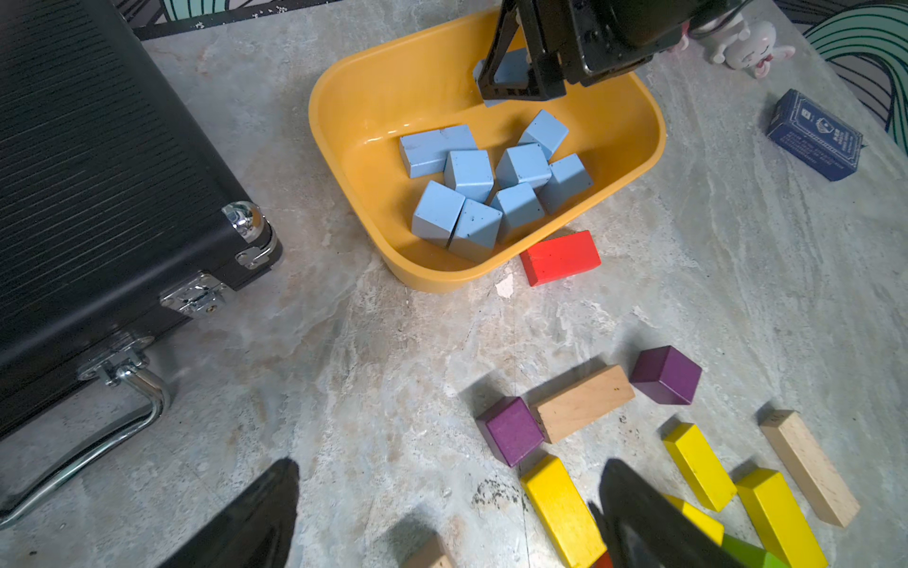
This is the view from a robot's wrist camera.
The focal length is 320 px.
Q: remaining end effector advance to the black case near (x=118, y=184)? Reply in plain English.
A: It's 11.1 centimetres.
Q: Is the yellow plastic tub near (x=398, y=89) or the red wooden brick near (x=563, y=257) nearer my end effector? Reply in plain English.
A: Should be the red wooden brick.
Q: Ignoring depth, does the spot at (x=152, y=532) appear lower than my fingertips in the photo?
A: Yes.
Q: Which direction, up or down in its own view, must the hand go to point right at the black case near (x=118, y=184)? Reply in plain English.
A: Shift up, then it points at the black case near (x=118, y=184).
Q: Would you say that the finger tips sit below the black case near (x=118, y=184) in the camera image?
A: Yes.
